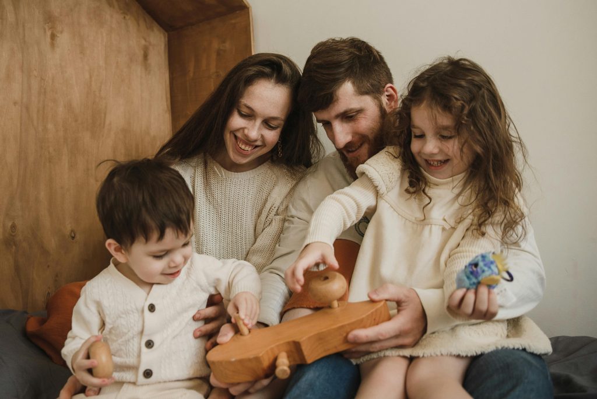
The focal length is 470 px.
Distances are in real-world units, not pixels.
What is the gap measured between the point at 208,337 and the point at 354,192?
0.47 metres

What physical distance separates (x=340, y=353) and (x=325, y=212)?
11.7 inches

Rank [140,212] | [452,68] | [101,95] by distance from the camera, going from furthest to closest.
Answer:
[101,95] → [452,68] → [140,212]

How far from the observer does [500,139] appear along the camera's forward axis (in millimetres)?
1027

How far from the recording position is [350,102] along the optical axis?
123 centimetres

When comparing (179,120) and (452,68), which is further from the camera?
(179,120)

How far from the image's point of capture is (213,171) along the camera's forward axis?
4.73 feet

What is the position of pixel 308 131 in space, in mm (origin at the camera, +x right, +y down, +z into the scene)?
(29, -207, 1438)

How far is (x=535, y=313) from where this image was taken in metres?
1.43

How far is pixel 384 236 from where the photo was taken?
3.60 feet

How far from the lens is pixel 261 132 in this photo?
4.35ft

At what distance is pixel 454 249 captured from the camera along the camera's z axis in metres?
1.01

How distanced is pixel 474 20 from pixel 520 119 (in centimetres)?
33

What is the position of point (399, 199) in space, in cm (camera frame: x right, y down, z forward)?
(24, 0, 113)

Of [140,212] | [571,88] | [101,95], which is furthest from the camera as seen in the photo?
[101,95]

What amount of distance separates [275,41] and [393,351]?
121 centimetres

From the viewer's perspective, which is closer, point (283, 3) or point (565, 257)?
point (565, 257)

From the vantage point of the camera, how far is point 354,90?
48.7 inches

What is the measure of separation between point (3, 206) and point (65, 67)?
48cm

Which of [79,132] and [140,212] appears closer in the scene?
[140,212]

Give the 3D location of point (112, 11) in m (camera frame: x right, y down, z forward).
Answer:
(-0.65, -0.66, 1.66)

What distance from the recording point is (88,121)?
1.57 metres

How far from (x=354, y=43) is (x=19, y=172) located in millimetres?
1028
